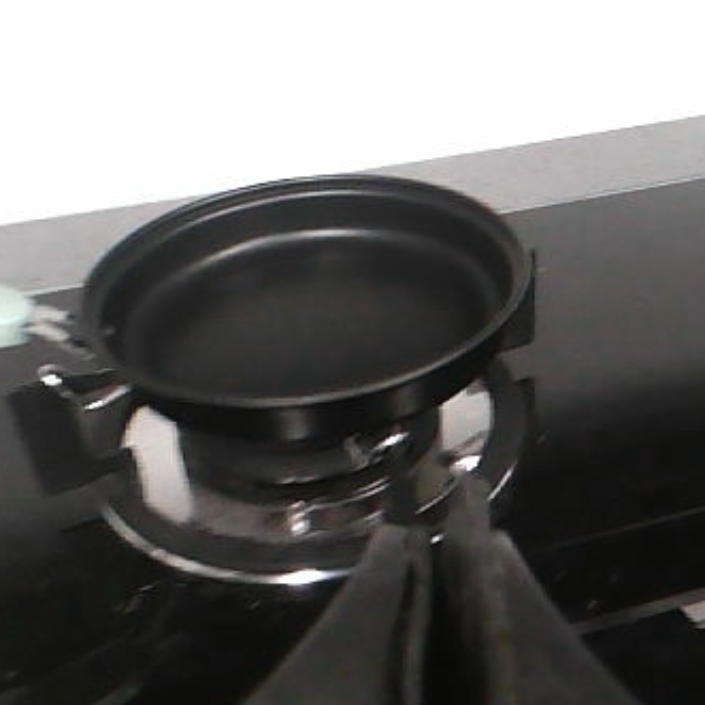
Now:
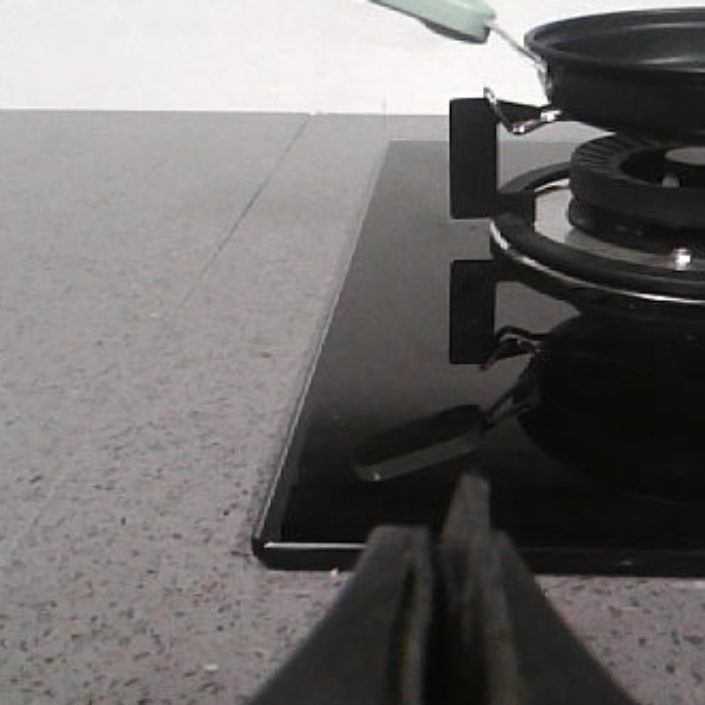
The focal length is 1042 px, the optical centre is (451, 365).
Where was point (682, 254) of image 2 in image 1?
[299, 510]
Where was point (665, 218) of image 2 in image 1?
[274, 476]
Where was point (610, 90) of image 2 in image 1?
[180, 403]
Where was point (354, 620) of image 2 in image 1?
on the gripper
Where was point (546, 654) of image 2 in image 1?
on the gripper
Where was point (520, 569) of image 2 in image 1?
on the gripper
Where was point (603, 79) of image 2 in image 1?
[170, 394]
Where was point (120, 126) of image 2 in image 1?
out of view
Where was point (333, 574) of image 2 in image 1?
out of view
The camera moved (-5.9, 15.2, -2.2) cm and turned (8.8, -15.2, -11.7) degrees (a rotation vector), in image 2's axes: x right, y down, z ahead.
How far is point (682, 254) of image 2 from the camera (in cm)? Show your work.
Match in image 1: (299, 510)
Lens distortion: small
Corrected for the turn = (299, 510) rotated by (-8.8, 15.2, 11.7) degrees = (532, 670)
Disparity in y = 670 - 254 = 416 px
Pixels from centre = 670 - 365 = 305 px
Depth = (focal length · move down - pixels from centre · move ahead) / disparity = (1042 · 15.2 - 305 · (-2.2)) / 416 = (15838.4 - (-671)) / 416 = 16509.4 / 416 = 39.7 cm
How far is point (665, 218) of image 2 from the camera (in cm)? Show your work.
Match in image 1: (274, 476)
Lens distortion: small
Corrected for the turn = (274, 476) rotated by (-8.8, 15.2, 11.7) degrees = (514, 628)
Disparity in y = 628 - 218 = 410 px
Pixels from centre = 628 - 365 = 263 px
Depth = (focal length · move down - pixels from centre · move ahead) / disparity = (1042 · 15.2 - 263 · (-2.2)) / 410 = (15838.4 - (-578.6)) / 410 = 16417 / 410 = 40.0 cm
